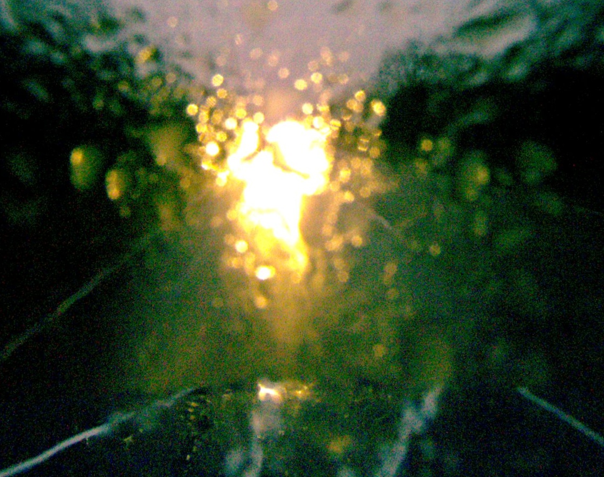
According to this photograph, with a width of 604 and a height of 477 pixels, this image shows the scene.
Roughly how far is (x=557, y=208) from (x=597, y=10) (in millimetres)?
10512

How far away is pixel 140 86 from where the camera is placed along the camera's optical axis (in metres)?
25.6

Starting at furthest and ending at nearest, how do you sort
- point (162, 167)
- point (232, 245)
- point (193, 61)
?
point (193, 61) → point (162, 167) → point (232, 245)

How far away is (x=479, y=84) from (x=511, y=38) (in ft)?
20.3

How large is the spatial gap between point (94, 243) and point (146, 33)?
3676 centimetres

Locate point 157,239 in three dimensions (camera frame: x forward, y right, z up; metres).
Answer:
(8.36, -2.48, -0.01)

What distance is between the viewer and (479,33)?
20.9 metres

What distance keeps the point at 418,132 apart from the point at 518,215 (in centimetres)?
2640

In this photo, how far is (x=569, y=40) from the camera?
1941cm

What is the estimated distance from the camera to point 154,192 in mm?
16244

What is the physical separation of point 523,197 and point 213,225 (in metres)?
7.65

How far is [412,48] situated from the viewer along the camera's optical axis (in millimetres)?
44486

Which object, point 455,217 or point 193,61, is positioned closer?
point 455,217

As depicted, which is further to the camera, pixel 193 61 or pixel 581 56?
pixel 193 61

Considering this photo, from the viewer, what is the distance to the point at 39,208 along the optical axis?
11940 mm

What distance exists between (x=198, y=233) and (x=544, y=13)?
64.0ft

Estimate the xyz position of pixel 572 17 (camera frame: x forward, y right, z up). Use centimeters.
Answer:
(1881, 1083, 876)

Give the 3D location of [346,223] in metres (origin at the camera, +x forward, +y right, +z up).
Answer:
(9.14, 0.79, 0.29)

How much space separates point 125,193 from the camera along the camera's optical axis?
51.3 feet

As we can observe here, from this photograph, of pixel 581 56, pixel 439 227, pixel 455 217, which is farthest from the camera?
pixel 581 56

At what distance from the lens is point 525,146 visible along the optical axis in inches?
803

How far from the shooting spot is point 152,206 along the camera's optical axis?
1235 centimetres

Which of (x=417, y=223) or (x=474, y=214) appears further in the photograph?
(x=474, y=214)
